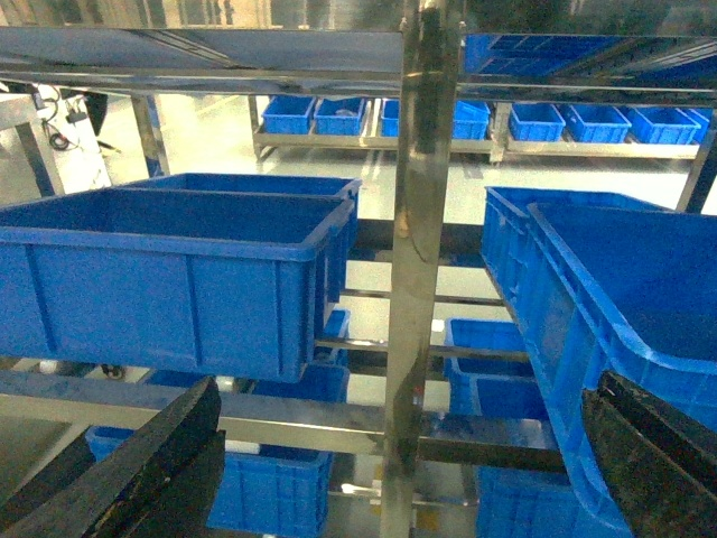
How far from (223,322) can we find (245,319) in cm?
2.8

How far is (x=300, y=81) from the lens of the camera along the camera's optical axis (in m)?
0.65

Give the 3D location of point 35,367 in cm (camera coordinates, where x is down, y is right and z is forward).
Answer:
(10.7, -41.9, 56.7)

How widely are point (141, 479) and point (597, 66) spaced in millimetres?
575

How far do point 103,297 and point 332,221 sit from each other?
28.6 centimetres

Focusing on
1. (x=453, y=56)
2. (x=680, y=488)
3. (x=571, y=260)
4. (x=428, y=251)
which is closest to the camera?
(x=680, y=488)

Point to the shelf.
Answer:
(421, 224)

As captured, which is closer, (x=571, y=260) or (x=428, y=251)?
(x=428, y=251)

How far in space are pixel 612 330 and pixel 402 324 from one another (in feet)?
0.54

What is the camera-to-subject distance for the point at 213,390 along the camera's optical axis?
0.10 metres

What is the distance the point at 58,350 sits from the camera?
558 mm

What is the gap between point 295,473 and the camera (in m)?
0.74

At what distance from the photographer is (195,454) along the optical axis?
89mm

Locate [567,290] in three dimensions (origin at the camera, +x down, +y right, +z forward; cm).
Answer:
(0.9, 20.2, 46.1)

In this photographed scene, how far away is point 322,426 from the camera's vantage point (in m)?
0.49

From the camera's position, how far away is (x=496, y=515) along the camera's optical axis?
0.74 metres

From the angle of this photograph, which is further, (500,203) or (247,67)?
(500,203)

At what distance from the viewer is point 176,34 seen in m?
0.35
